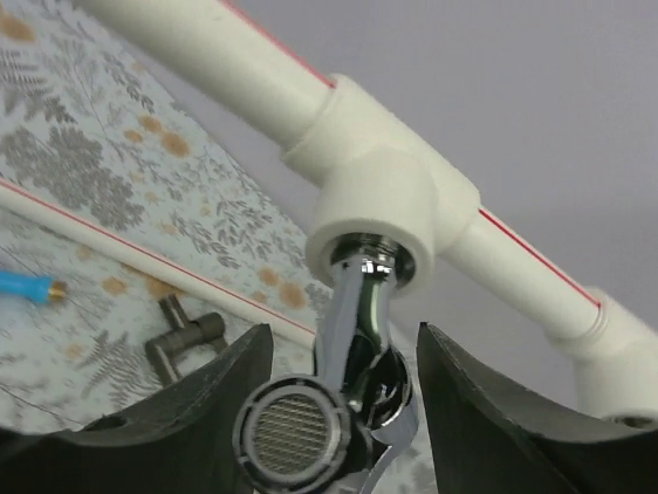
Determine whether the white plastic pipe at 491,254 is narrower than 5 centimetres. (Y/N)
Y

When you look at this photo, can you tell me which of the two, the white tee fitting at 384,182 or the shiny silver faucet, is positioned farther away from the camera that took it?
the white tee fitting

